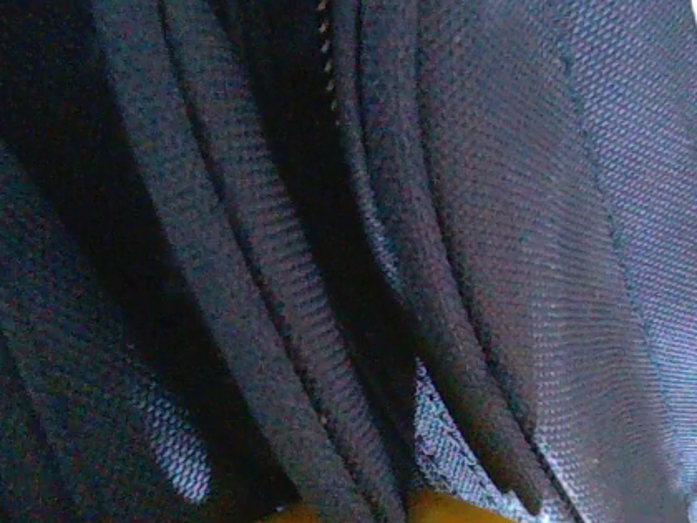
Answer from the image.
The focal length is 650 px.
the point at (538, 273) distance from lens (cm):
9
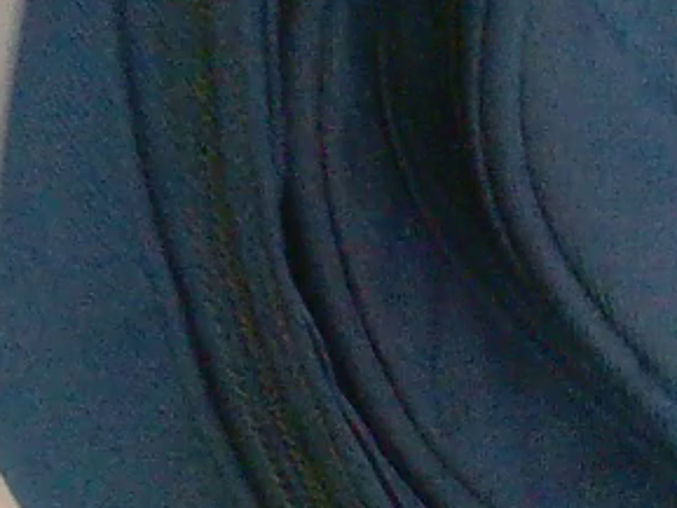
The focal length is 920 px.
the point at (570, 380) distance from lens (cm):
14
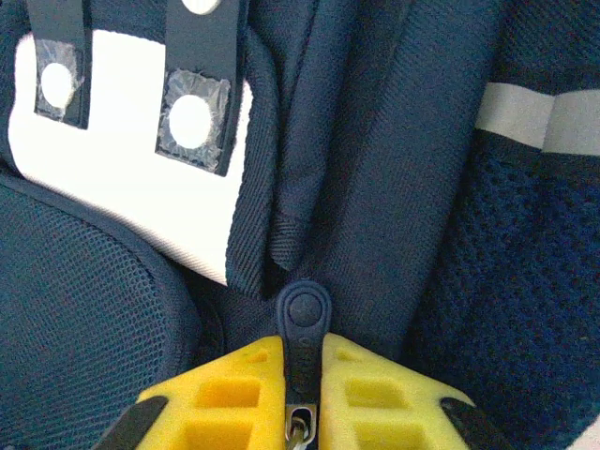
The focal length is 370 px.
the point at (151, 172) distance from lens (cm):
11
